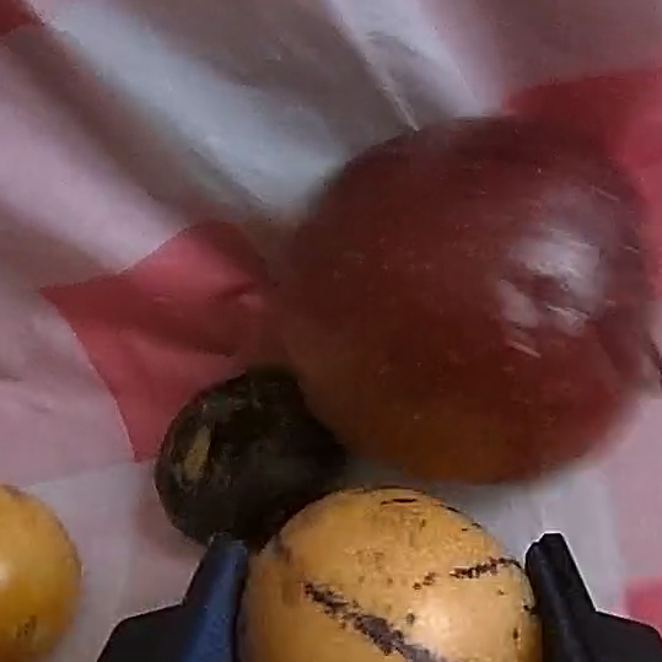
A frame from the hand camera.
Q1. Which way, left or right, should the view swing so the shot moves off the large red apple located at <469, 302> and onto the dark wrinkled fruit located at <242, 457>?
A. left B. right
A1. A

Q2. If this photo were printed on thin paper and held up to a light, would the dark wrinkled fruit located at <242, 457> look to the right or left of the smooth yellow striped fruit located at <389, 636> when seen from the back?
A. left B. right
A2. B

